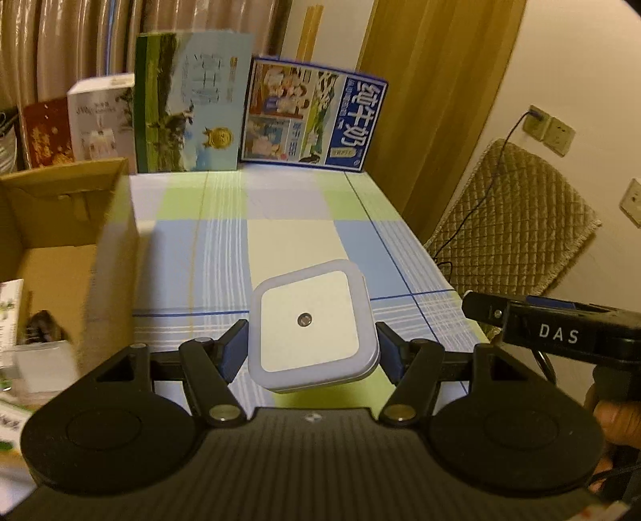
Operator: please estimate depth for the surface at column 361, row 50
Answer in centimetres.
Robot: 56.6
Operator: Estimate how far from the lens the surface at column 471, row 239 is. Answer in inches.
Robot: 32.5
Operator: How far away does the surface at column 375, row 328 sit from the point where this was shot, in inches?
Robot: 5.2
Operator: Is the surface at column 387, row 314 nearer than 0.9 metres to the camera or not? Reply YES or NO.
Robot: YES.
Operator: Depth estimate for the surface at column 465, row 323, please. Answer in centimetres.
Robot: 38.9
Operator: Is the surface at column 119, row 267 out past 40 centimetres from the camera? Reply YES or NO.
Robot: NO.
